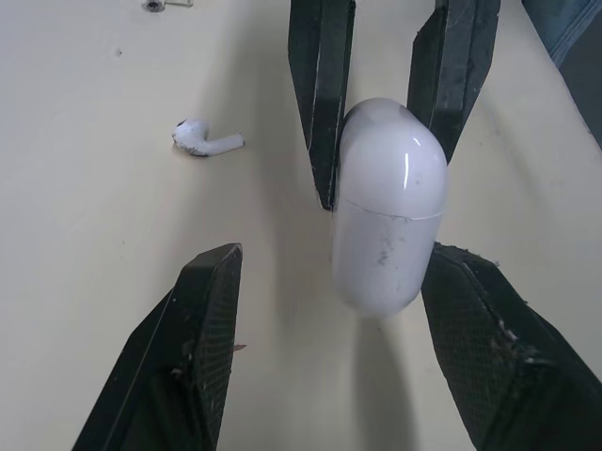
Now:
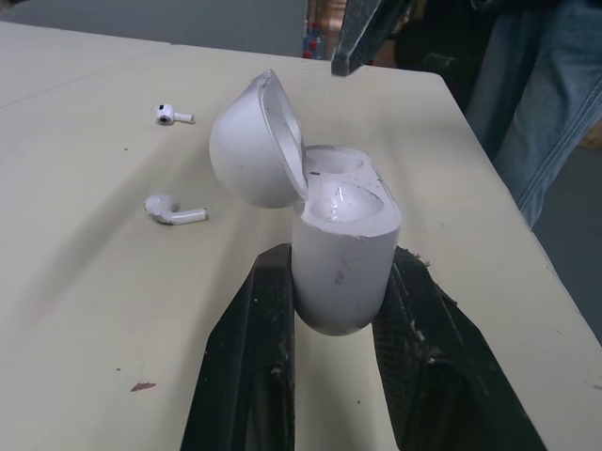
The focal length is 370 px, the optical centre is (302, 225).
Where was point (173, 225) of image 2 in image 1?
[208, 156]
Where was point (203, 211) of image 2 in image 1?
[239, 137]
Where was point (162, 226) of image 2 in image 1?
[195, 160]
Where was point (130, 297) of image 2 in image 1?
[187, 247]
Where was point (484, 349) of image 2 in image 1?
on the gripper
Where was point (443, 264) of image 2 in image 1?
[501, 183]
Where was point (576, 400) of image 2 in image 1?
out of view
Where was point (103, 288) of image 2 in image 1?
[157, 240]
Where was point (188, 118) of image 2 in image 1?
[188, 3]
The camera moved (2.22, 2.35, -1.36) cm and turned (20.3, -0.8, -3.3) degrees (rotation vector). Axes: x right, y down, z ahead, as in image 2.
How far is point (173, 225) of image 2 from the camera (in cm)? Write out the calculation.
Match in image 1: (208, 156)
Lens distortion: small
Corrected for the turn = (208, 156) rotated by (-20.3, 0.8, 3.3) degrees = (214, 283)
Shift in y = 283 - 225 = 58 px
Pixels from centre = 283 - 225 = 58 px
Depth = (focal length * move down - pixels from centre * move ahead) / shift = (370 * 2.35 - 58 * (-1.36)) / 58 = (869.5 - (-78.88)) / 58 = 948.38 / 58 = 16.4 cm
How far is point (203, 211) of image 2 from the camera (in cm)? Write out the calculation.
Match in image 1: (239, 137)
Lens distortion: small
Corrected for the turn = (239, 137) rotated by (-20.3, 0.8, 3.3) degrees = (247, 267)
Shift in y = 267 - 211 = 56 px
Pixels from centre = 267 - 225 = 42 px
Depth = (focal length * move down - pixels from centre * move ahead) / shift = (370 * 2.35 - 42 * (-1.36)) / 56 = (869.5 - (-57.12)) / 56 = 926.62 / 56 = 16.5 cm
